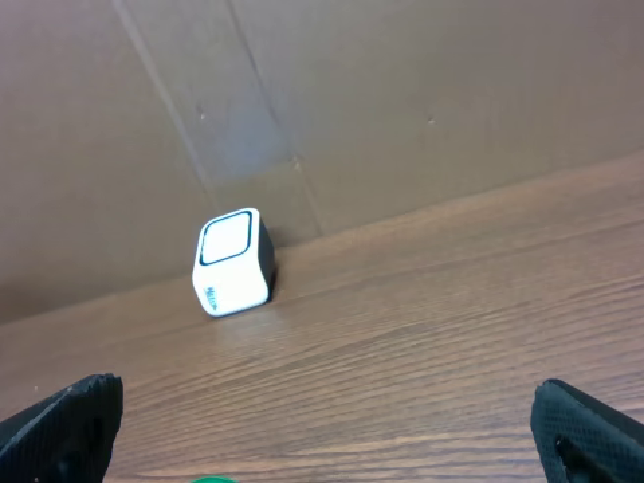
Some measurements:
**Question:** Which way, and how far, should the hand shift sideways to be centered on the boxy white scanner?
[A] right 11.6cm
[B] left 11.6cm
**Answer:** [B]

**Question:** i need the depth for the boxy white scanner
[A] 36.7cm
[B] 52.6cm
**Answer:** [B]

